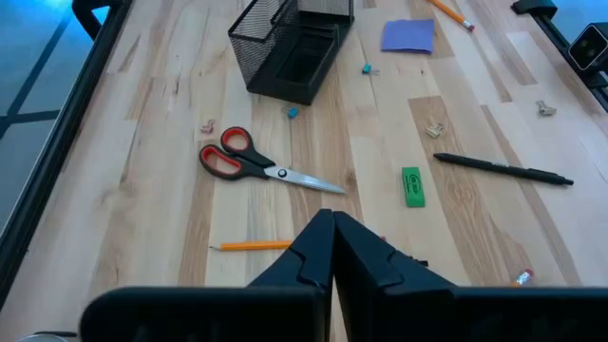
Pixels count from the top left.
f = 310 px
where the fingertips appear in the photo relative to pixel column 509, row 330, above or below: above
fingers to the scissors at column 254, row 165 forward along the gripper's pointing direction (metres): 0.27
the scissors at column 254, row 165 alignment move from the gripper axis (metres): left: 0.08, down: 0.07
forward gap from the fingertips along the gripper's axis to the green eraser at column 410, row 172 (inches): 10
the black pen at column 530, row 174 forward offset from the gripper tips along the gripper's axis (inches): 9
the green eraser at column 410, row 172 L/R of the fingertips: right
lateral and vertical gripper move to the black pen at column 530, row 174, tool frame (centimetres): right: 24, down: 6
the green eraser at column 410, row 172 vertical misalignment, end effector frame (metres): down: 0.07
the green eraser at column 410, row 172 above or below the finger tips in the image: above
